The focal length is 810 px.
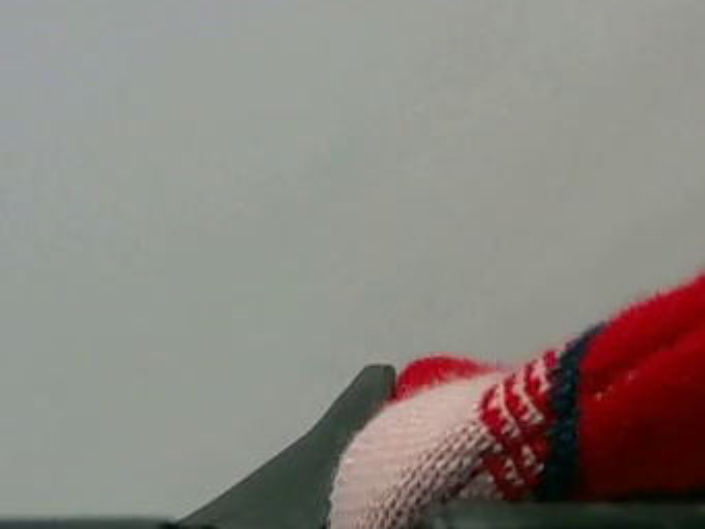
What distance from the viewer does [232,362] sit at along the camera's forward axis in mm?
590

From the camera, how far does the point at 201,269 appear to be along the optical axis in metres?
0.573

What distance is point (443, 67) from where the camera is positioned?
1.705 ft

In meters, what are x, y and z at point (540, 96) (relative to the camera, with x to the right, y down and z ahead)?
(0.122, -0.109, 0.517)

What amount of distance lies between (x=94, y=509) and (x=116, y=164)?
10.58 inches

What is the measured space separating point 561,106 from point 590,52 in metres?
0.038

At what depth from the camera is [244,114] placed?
542 millimetres

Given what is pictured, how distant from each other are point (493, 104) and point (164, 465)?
1.177 ft

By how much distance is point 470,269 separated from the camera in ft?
1.814

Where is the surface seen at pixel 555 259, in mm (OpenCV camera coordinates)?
(139, -4, 545)

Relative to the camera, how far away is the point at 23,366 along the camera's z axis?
23.88 inches

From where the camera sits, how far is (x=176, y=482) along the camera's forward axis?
2.040 ft

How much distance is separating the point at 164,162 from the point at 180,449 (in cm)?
21.4

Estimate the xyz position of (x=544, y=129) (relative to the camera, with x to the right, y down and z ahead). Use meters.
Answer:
(0.126, -0.089, 0.523)

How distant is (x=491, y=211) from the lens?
1.774 ft

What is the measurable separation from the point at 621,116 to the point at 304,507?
484 mm

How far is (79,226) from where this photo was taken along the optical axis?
0.573 meters

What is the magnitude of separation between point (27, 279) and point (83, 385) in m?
0.085
